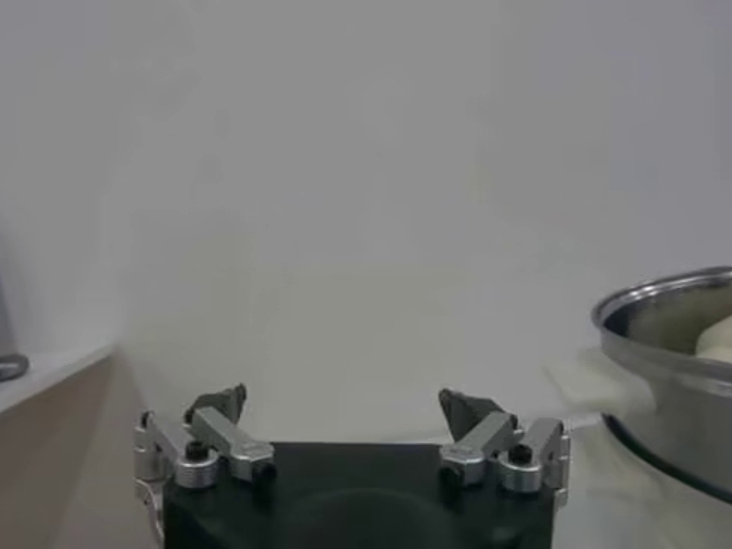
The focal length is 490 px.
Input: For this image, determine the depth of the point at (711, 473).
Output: 0.270 metres
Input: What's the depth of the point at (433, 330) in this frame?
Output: 0.677 metres
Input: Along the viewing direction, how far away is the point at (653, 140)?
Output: 0.634 metres
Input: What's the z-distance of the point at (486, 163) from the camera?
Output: 0.651 metres
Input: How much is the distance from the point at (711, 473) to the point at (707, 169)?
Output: 0.490 metres
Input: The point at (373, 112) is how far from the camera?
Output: 0.657 metres
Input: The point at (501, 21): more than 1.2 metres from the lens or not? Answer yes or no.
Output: No
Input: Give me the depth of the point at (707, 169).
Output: 0.634 metres
